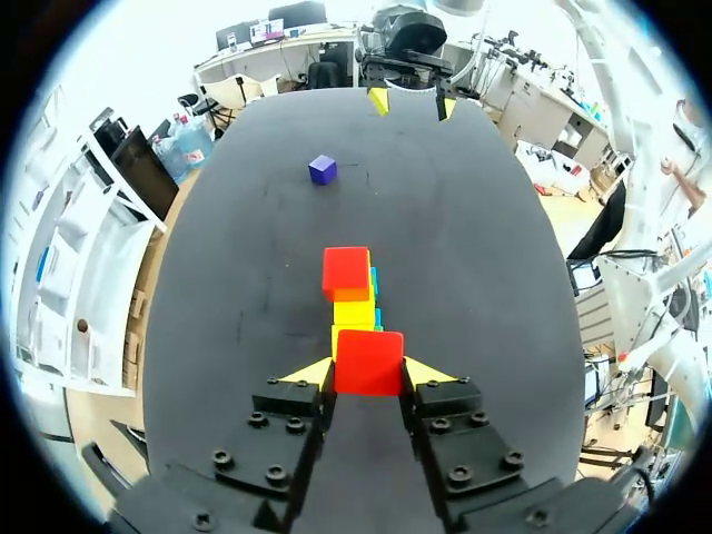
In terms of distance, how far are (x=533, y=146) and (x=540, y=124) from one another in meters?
0.224

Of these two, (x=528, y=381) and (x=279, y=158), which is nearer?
(x=528, y=381)

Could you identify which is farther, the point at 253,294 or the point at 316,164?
the point at 316,164

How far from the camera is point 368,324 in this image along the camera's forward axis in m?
0.171

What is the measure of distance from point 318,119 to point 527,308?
533mm

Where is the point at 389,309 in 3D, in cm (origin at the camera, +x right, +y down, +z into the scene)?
(2.6, 4.3, 26.6)

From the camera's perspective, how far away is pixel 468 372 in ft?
0.777

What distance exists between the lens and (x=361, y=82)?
1711 mm

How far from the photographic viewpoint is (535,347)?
247 millimetres

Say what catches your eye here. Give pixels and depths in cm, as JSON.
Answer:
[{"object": "purple cube", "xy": [324, 169], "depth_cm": 31.3}]

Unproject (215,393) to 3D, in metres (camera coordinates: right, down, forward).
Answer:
(-0.185, 0.148, 0.213)

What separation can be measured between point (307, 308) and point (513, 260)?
29.4 cm

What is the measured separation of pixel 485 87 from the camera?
1.654 meters

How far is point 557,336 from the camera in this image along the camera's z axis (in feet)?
0.825

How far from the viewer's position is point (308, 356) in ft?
0.792

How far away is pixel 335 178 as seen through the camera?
1.144 ft

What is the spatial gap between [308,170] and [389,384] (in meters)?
0.356
